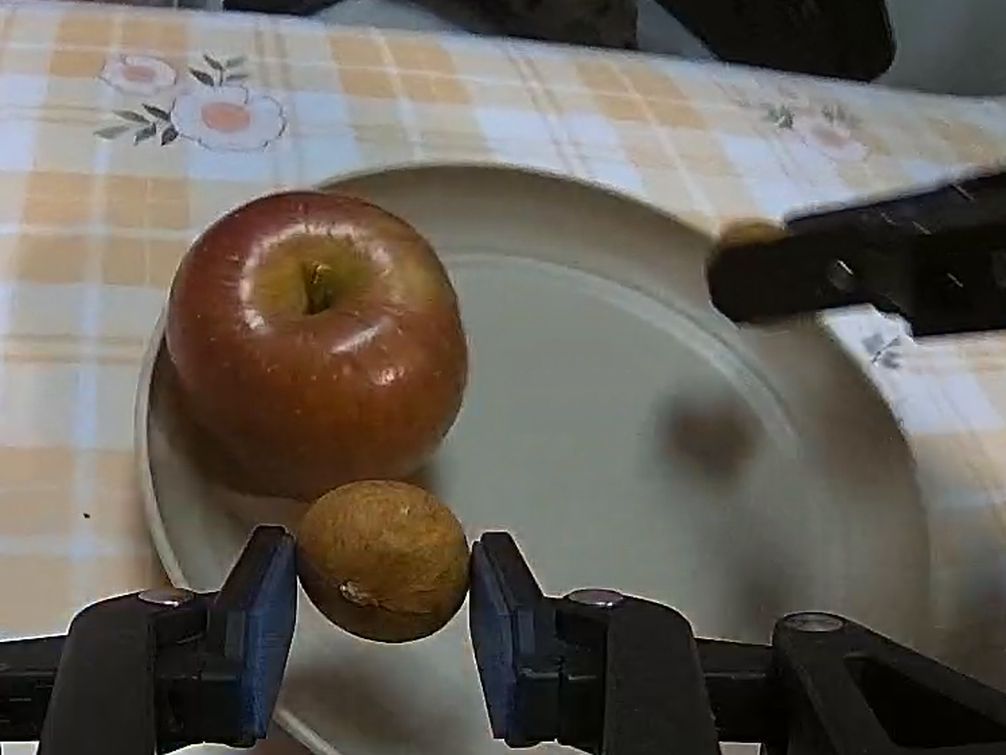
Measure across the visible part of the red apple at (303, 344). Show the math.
True span ≈ 5.8 cm
Endpoints: (176, 375), (458, 308)
Apparent span = sqrt((458 - 176)^2 + (375 - 308)^2) = 290 px
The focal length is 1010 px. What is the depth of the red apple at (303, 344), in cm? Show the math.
Depth = focal length * true span / apparent span = 1010 * 5.8 / 290 = 20.2 cm
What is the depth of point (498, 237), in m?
0.29
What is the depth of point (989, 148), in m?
0.46
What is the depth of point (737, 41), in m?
1.18
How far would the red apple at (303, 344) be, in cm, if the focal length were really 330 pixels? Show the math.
Depth = focal length * true span / apparent span = 330 * 5.8 / 290 = 6.6 cm
